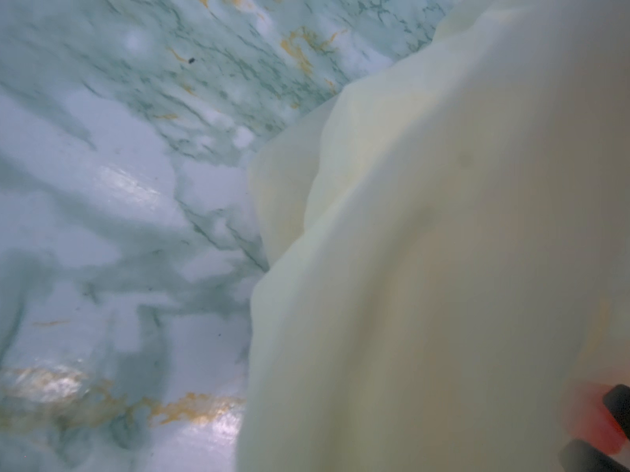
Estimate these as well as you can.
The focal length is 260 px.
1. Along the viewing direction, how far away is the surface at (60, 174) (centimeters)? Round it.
9cm
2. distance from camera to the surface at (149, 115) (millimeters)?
96mm
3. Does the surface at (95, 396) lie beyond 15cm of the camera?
nope
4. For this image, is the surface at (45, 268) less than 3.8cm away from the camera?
nope
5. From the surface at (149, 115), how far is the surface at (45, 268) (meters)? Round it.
0.06m
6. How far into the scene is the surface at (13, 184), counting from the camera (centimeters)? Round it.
8cm
